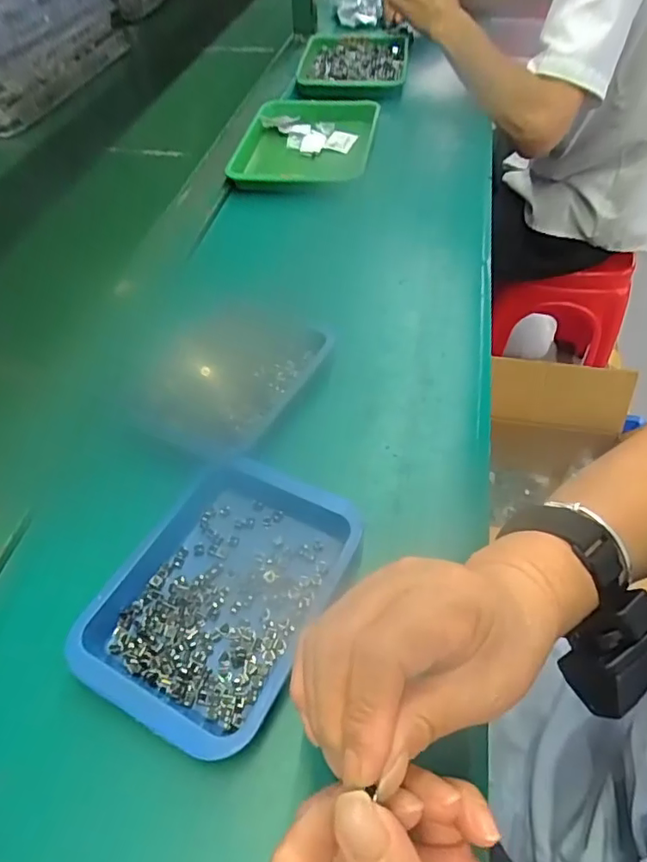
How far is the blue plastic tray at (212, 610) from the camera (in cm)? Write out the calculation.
Opposite edges: (293, 478), (138, 721)
True size ~ 17.2 cm
Size in pixels = sqrt((293 - 138)**2 + (721 - 478)**2) = 288 px
Focal length ~ 540 px
Depth = focal length * true size / size in pixels = 540 * 17.2 / 288 = 32.2 cm
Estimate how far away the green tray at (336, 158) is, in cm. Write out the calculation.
Opposite edges: (235, 149), (371, 148)
True size ~ 17.4 cm
Size in pixels = sqrt((371 - 235)**2 + (149 - 148)**2) = 136 px
Depth = focal length * true size / size in pixels = 540 * 17.4 / 136 = 69.1 cm
